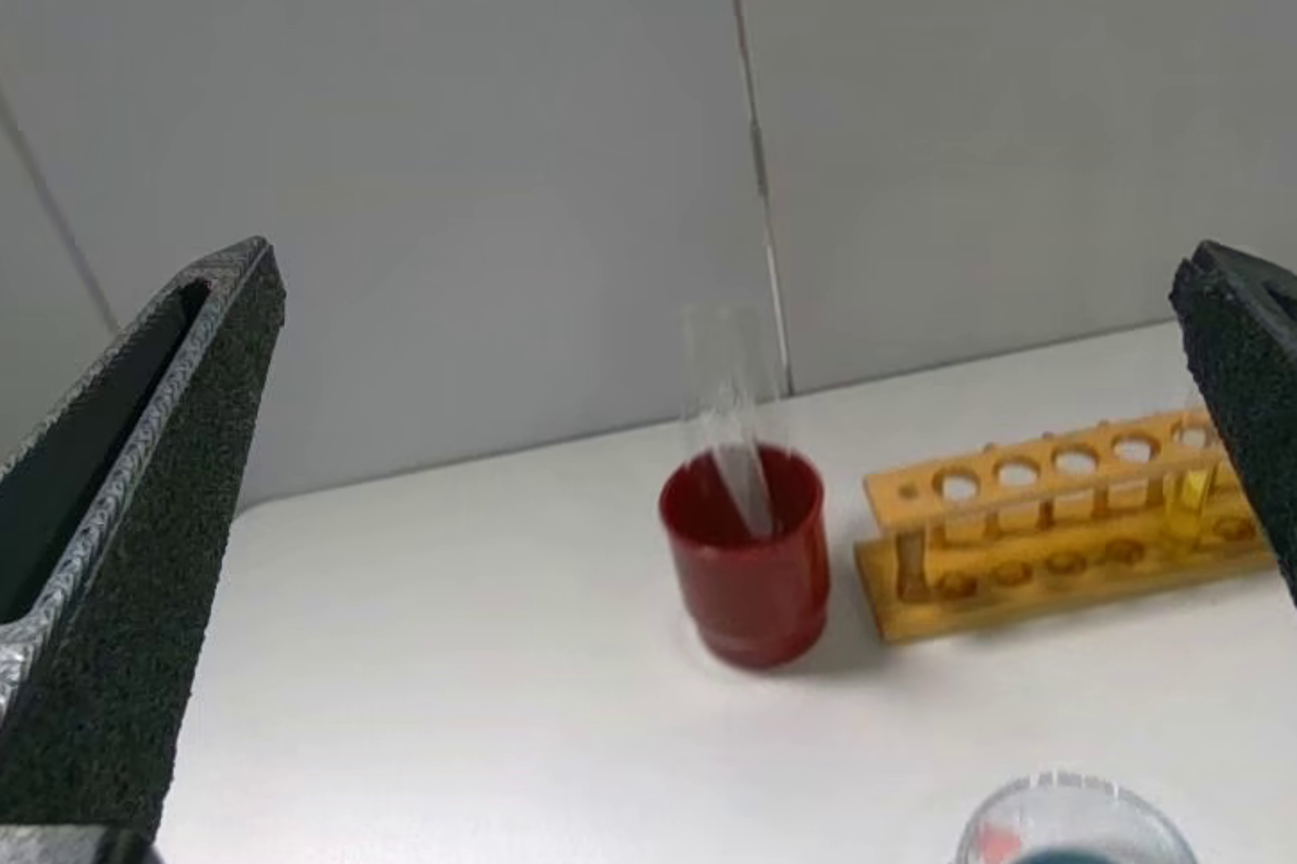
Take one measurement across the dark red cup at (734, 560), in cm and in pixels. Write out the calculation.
Actual size ≈ 7.3 cm
Opposite edges: (677, 569), (825, 547)
Size in pixels = √((825 - 677)² + (569 - 547)²) = 150 px
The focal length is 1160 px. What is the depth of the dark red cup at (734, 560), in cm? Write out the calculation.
Depth = focal length · actual size / size in pixels = 1160 · 7.3 / 150 = 56.5 cm
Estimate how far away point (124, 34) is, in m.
0.613
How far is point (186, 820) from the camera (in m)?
0.585
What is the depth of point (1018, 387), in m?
0.725
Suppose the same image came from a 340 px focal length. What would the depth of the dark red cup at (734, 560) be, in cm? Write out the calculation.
Depth = focal length · actual size / size in pixels = 340 · 7.3 / 150 = 16.5 cm
